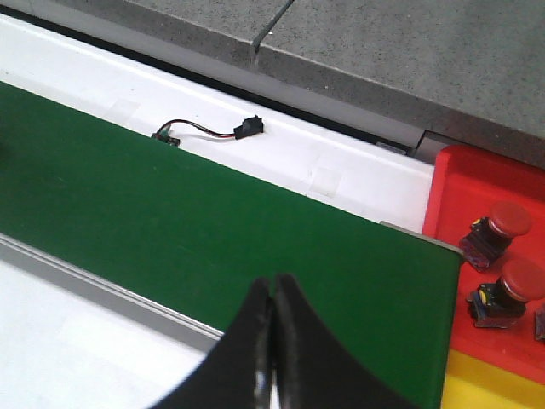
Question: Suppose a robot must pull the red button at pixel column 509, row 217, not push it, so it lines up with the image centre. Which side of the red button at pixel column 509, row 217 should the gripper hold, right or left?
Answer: left

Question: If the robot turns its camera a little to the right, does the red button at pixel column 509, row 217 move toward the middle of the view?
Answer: yes

